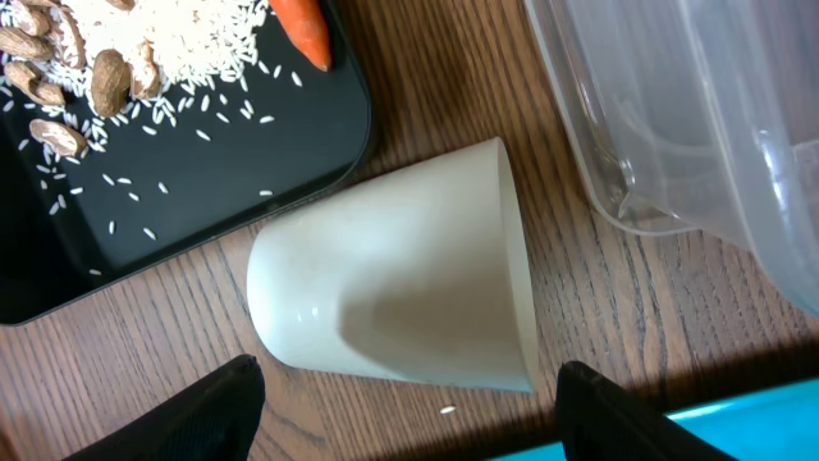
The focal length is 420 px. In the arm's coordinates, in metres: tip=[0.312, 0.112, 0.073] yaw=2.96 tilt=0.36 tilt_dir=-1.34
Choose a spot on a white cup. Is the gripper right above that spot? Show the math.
White cup: at (390, 283)
Where the gripper would land: (413, 356)
Gap right in the image ≈ -0.006 m
Gap up in the image ≈ 0.019 m
Image right, in the arm's axes = (cos(yaw), sin(yaw)) = (cos(2.96), sin(2.96)) = (-0.984, 0.181)
Image up, in the arm's axes = (-sin(yaw), cos(yaw)) = (-0.181, -0.984)
Move = gap right · image right + gap up · image up = -0.006 · (-0.984, 0.181) + 0.019 · (-0.181, -0.984) = (0.002, -0.020) m
Target = tip + move = (0.312, 0.112) + (0.002, -0.020) = (0.314, 0.092) m
Length of the move = √(0.002² + (-0.020)²) = 0.02010 m
Lined up (within 0.02 m)? 0.02010 ≥ 0.02, so no
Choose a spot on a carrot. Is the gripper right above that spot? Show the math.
Carrot: at (297, 26)
Where the gripper would land: (413, 356)
Gap right in the image ≈ -0.052 m
Gap up in the image ≈ 0.100 m
Image right, in the arm's axes = (cos(yaw), sin(yaw)) = (cos(2.96), sin(2.96)) = (-0.984, 0.181)
Image up, in the arm's axes = (-sin(yaw), cos(yaw)) = (-0.181, -0.984)
Move = gap right · image right + gap up · image up = -0.052 · (-0.984, 0.181) + 0.100 · (-0.181, -0.984) = (0.033, -0.108) m
Target = tip + move = (0.312, 0.112) + (0.033, -0.108) = (0.345, 0.004) m
Length of the move = √(0.033² + (-0.108)²) = 0.113 m
Lined up (within 0.02 m)? 0.113 ≥ 0.02, so no
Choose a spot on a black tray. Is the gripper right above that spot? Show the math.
Black tray: at (294, 155)
Where the gripper would land: (413, 356)
Gap right in the image ≈ -0.061 m
Gap up in the image ≈ 0.054 m
Image right, in the arm's axes = (cos(yaw), sin(yaw)) = (cos(2.96), sin(2.96)) = (-0.984, 0.181)
Image up, in the arm's axes = (-sin(yaw), cos(yaw)) = (-0.181, -0.984)
Move = gap right · image right + gap up · image up = -0.061 · (-0.984, 0.181) + 0.054 · (-0.181, -0.984) = (0.050, -0.064) m
Target = tip + move = (0.312, 0.112) + (0.050, -0.064) = (0.362, 0.048) m
Length of the move = √(0.050² + (-0.064)²) = 0.081 m
Lined up (within 0.02 m)? 0.081 ≥ 0.02, so no
